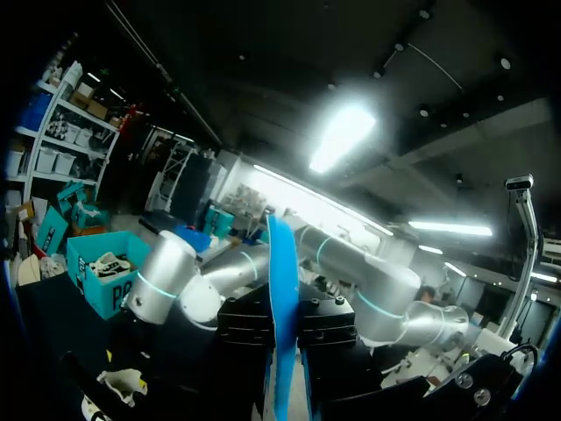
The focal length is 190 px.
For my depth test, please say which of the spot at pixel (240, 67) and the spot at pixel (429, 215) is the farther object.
My answer is the spot at pixel (429, 215).
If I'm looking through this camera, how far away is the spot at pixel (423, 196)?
The spot at pixel (423, 196) sits about 352 centimeters away.
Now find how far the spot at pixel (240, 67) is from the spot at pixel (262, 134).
approx 229 centimeters
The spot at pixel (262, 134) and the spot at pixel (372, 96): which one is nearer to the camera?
The spot at pixel (372, 96) is nearer.
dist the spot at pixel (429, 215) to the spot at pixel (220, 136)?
669 centimeters
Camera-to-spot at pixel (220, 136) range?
Maybe 521 centimeters.
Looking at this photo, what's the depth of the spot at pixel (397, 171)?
About 333 centimeters from the camera.
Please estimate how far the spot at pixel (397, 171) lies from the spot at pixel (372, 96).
I'd say 194 centimeters.
